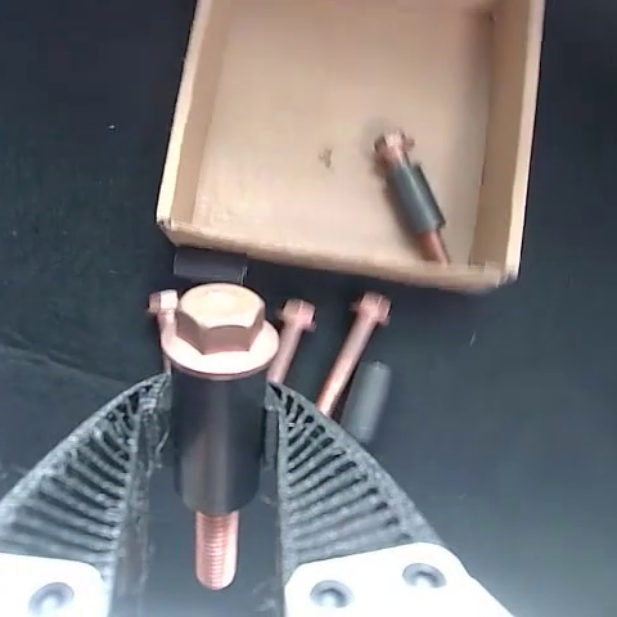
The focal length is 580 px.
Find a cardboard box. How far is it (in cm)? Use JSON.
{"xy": [196, 153], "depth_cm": 29.1}
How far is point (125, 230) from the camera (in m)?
0.318
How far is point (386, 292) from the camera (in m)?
0.295
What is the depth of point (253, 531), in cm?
27.9
